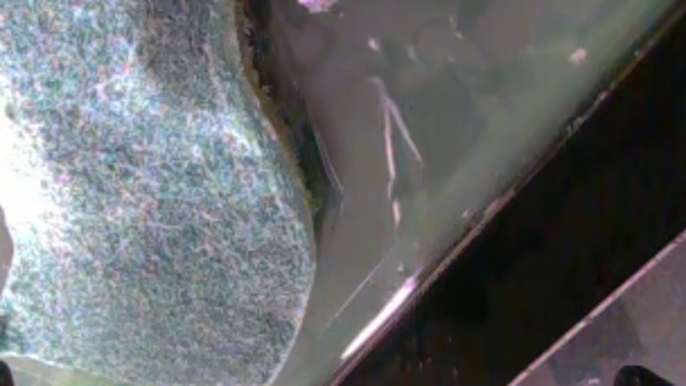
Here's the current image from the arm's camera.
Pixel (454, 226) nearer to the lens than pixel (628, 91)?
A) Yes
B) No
B
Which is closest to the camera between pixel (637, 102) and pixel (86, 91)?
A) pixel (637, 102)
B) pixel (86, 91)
B
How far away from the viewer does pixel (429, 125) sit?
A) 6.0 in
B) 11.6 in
A
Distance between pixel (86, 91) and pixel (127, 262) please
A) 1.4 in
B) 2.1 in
A
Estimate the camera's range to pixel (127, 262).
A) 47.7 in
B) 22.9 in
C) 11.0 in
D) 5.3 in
D
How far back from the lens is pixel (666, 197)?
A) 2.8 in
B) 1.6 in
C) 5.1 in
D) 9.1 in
C
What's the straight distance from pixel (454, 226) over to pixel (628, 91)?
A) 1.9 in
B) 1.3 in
A
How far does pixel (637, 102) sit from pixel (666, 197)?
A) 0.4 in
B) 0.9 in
B
